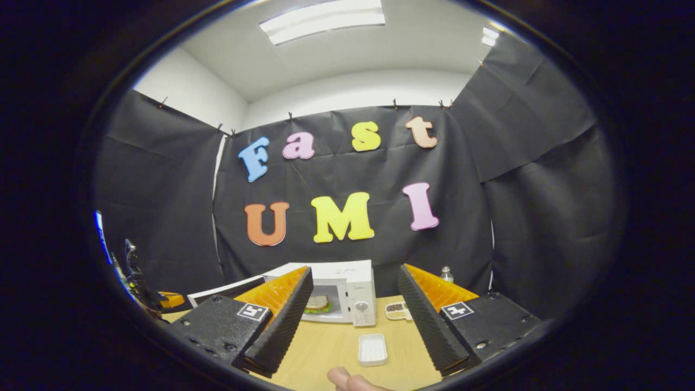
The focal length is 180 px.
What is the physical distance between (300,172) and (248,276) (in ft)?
2.715

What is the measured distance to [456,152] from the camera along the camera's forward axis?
965mm

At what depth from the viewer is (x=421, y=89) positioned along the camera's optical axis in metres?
1.492

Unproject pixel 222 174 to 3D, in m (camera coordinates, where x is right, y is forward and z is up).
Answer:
(-0.911, 0.987, 0.195)

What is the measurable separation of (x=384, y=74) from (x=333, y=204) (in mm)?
2002

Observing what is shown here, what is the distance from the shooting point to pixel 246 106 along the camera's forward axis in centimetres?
172.4

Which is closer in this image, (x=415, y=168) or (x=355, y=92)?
(x=415, y=168)

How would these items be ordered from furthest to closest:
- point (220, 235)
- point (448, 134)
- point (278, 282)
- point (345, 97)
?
point (345, 97) → point (448, 134) → point (220, 235) → point (278, 282)

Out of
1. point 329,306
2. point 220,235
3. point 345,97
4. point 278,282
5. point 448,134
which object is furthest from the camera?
point 345,97

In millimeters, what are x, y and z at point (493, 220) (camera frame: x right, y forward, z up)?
(840, 753, -147)

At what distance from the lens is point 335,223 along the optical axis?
3.191ft

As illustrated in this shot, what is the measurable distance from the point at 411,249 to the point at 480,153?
792 mm

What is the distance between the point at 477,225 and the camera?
0.818 metres

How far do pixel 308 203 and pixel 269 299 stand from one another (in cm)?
95.4

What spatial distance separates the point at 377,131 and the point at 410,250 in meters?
0.883

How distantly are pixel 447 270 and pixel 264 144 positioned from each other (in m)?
1.362

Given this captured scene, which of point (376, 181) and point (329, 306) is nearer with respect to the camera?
point (329, 306)

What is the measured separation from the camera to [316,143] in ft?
3.632

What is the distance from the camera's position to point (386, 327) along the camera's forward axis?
45.0cm

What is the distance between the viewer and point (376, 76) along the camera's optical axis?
1.628 meters

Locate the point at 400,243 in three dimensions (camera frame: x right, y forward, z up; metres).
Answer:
(0.273, 0.889, -0.273)

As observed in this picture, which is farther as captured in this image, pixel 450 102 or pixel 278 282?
pixel 450 102

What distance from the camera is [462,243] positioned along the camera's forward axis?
82.4 cm
